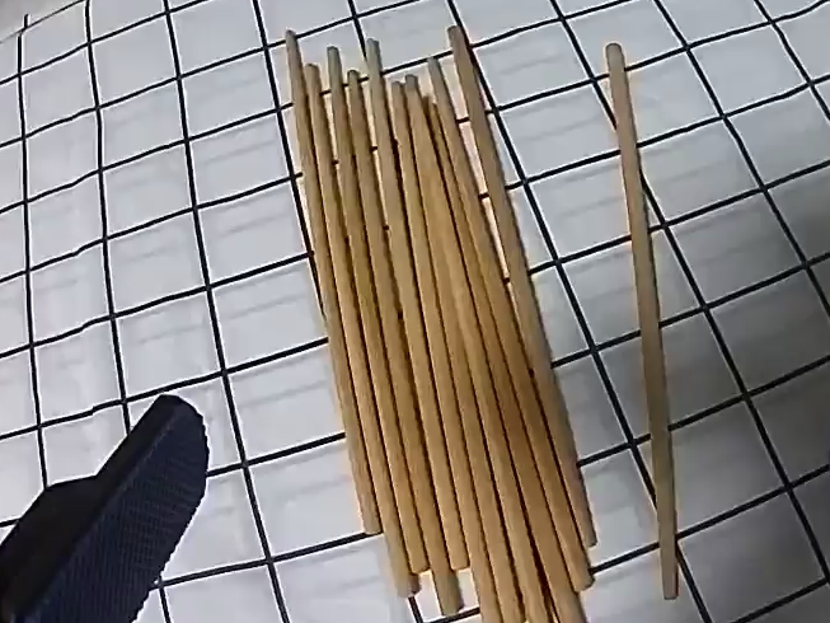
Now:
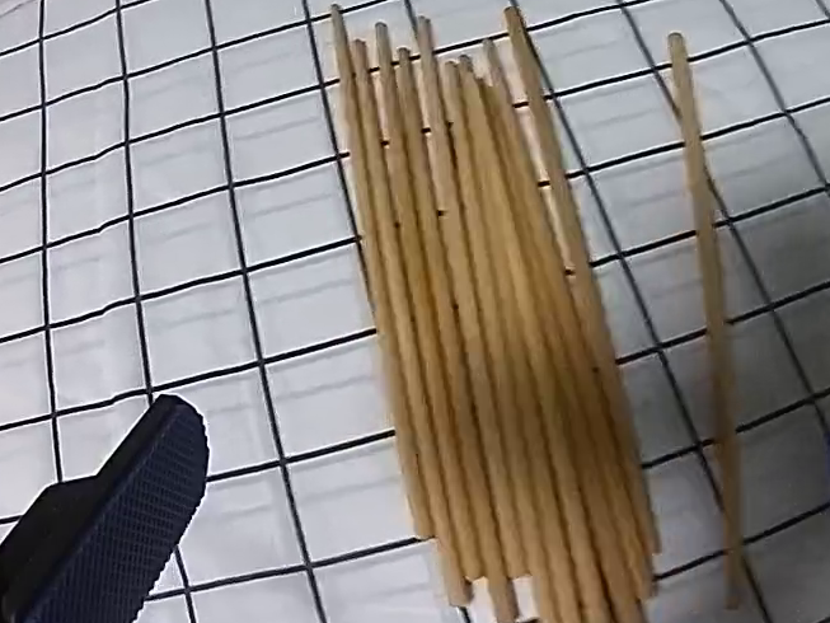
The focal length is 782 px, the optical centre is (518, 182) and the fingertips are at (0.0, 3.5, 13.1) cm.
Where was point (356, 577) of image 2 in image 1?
[312, 571]
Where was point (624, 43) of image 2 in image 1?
[565, 56]
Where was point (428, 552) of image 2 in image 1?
[377, 546]
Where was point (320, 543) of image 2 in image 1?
[279, 539]
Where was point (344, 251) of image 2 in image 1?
[298, 266]
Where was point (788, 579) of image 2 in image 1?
[722, 570]
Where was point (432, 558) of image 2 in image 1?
[381, 552]
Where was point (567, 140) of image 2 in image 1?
[507, 153]
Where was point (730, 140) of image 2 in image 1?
[666, 146]
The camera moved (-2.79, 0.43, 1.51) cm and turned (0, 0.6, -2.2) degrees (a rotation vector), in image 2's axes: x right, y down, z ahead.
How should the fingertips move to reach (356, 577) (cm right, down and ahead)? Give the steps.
Same point in image 1: (312, 571)
Lens distortion: too large to triangulate
Depth: about 23.7 cm
Right of the camera: about -5.5 cm
Down from the camera: about 13.4 cm
From the fingertips = (right, down, depth) - fingertips = (-5.5, 13.4, 23.7) - (0.0, 3.5, 13.1) = (-5.5, 9.9, 10.6) cm
Between the fingers? no
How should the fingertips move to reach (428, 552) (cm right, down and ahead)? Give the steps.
Same point in image 1: (377, 546)
Lens distortion: too large to triangulate
Depth: about 24.2 cm
Right of the camera: about -3.0 cm
Down from the camera: about 12.5 cm
From the fingertips = (right, down, depth) - fingertips = (-3.0, 12.5, 24.2) - (0.0, 3.5, 13.1) = (-3.0, 9.0, 11.1) cm
Between the fingers? no
